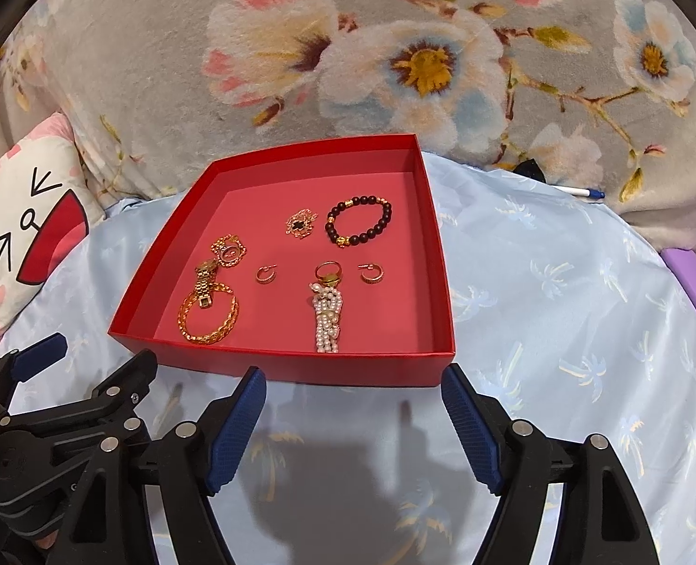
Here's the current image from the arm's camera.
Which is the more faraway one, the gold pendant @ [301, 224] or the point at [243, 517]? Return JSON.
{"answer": "gold pendant @ [301, 224]"}

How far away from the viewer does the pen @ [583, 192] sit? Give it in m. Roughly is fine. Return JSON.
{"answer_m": 0.30}

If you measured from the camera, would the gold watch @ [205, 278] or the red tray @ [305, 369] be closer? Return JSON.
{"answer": "red tray"}

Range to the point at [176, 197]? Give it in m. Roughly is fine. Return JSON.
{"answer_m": 0.39}

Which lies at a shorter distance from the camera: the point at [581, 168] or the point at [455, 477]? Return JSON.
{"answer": "point at [455, 477]"}

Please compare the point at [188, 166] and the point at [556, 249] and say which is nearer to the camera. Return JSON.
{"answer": "point at [556, 249]"}

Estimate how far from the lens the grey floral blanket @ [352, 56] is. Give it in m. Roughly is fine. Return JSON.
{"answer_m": 0.25}

